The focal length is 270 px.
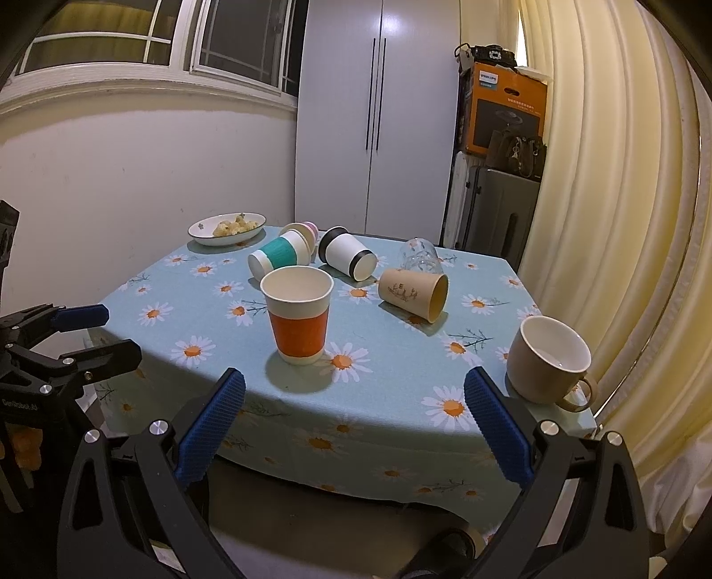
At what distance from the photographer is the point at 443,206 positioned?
63.45 inches

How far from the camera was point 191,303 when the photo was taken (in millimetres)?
378

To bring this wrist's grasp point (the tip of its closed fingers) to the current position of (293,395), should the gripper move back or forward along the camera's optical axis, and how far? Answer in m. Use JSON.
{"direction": "forward", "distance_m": 0.126}

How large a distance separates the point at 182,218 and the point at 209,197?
180 mm

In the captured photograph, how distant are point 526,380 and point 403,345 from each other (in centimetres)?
15.6

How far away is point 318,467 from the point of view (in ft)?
1.024

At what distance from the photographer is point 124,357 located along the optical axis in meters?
0.112

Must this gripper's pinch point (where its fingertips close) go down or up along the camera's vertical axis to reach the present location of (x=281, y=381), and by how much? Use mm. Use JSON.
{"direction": "down", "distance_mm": 52}

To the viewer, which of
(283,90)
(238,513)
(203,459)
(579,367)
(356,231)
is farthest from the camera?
(356,231)

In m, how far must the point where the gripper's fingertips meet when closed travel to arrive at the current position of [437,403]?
0.169

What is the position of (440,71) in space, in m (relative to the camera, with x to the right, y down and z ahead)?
(0.527, -1.354, 1.170)

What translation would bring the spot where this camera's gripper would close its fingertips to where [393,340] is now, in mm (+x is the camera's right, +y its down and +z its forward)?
(50, 20, 212)

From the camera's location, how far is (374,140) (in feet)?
4.882

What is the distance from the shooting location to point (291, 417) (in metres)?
0.256

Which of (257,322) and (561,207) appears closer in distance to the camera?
(257,322)

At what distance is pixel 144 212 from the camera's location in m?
0.656

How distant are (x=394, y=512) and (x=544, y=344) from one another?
1.570 ft

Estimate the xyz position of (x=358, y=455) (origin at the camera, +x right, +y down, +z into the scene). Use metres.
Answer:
(0.007, 0.180, 0.272)

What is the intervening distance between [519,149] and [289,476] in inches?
56.05

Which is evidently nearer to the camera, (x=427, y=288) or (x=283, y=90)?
(x=427, y=288)

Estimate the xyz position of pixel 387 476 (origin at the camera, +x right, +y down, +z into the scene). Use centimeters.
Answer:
(4.4, 22.8, 29.0)

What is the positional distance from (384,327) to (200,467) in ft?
1.035

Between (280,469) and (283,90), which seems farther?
(283,90)

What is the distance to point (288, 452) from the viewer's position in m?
0.305

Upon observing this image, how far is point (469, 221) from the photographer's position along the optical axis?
4.136 ft

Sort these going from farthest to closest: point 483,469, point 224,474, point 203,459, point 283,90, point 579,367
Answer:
point 283,90
point 224,474
point 483,469
point 579,367
point 203,459

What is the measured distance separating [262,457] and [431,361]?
0.279m
